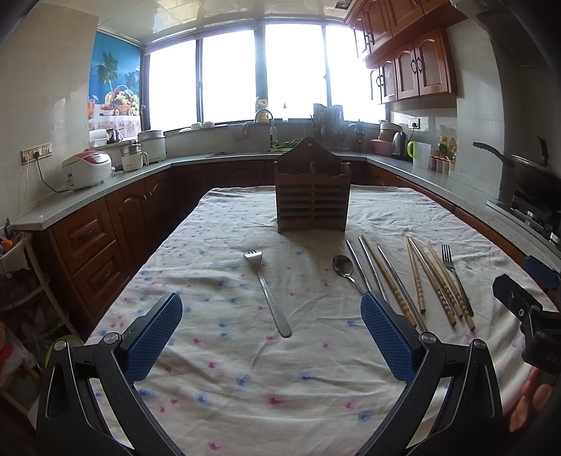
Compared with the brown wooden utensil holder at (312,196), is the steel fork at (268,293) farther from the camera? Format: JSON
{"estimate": false}
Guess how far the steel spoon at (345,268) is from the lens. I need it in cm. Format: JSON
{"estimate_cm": 30.0}
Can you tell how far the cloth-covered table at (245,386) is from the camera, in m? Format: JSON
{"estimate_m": 0.152}
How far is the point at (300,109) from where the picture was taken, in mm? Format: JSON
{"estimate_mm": 1868}
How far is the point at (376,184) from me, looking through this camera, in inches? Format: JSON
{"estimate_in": 47.4}
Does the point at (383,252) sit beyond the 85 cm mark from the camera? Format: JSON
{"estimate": false}
